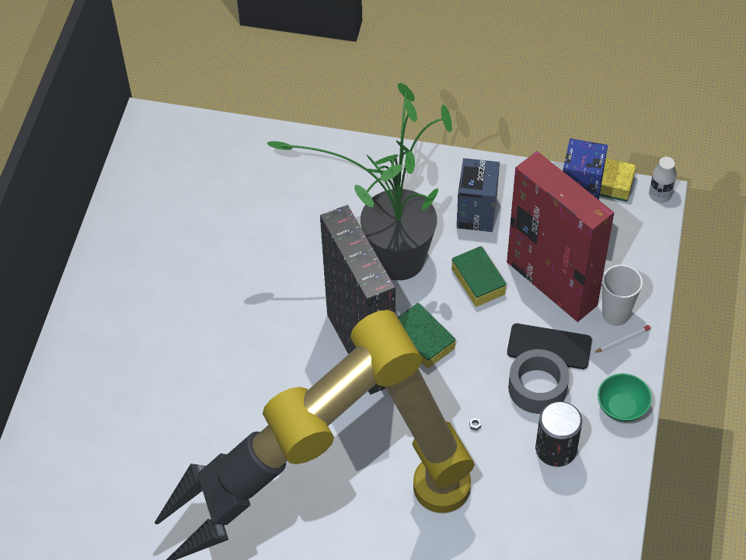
- Measure the box seen at [477, 194] to the pencil seen at [623, 338], straight line.
- Measured in 3D, the distance from the box seen at [477, 194] to the pencil seen at [623, 338] is 0.38 meters.
- How far does the point at [87, 2] lie from the point of view of this shot?
- In camera coordinates, the point at [87, 2] has a depth of 3.01 meters.
- what depth is the bowl seen at [624, 397] at
- Measured from the camera, the bowl seen at [624, 397] is 2.94 meters away.
- Looking at this photo, what's the depth of the box seen at [477, 194]?
- The box seen at [477, 194] sits 3.07 meters from the camera.
- Report the depth value at the pencil seen at [623, 338].
- The estimated depth of the pencil seen at [623, 338] from the camera is 3.01 meters.
- How much is the distance from the bowl seen at [624, 397] to the cup seen at [619, 293]?
- The straight-line distance between the bowl seen at [624, 397] and the cup seen at [619, 293] is 0.21 meters.
